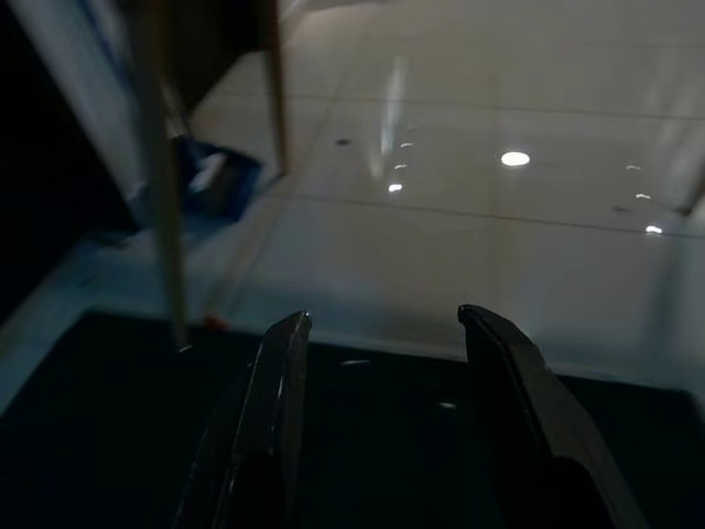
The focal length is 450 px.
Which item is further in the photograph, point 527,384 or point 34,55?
point 34,55

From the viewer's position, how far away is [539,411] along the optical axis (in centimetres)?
7.2

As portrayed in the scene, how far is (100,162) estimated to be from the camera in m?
1.042

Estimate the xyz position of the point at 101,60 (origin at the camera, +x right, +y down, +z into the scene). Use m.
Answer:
(-0.574, -0.448, 1.011)

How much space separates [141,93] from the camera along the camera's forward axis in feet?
1.925

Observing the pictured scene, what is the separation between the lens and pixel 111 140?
3.491ft

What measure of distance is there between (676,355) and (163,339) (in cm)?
103.7

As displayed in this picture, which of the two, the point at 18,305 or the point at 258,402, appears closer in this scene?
the point at 258,402

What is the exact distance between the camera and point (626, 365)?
856 mm

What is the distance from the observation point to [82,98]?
0.972 meters

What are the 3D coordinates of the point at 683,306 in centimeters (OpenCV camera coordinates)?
(68.3, 10.2, 92.8)

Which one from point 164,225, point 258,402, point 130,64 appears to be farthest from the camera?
point 164,225

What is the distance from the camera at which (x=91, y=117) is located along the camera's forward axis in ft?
3.286

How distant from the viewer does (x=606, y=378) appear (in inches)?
33.19

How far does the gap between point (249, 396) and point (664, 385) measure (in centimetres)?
98.2

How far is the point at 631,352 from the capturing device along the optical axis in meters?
0.873

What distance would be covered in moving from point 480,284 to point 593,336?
0.243 m

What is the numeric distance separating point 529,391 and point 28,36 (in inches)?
43.71

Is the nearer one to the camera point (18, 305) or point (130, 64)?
point (130, 64)

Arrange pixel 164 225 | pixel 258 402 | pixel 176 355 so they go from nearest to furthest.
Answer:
1. pixel 258 402
2. pixel 164 225
3. pixel 176 355

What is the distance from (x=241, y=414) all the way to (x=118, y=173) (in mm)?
1189

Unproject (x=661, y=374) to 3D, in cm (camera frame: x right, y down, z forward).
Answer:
(57.8, 21.9, 84.2)

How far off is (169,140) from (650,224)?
108.7 centimetres
